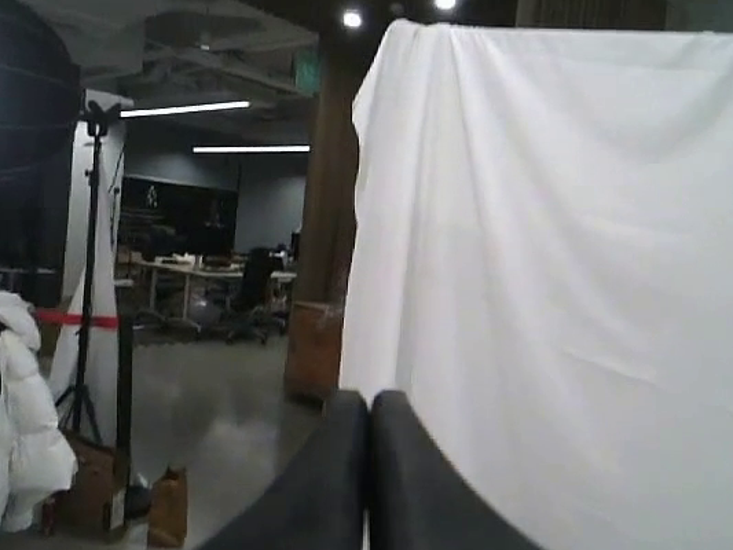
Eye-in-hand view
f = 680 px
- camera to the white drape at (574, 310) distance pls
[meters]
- It's about 1.28 m away.
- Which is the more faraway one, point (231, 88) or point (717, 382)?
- Farther: point (231, 88)
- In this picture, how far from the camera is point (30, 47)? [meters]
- It's roughly 2.24 m from the lens.
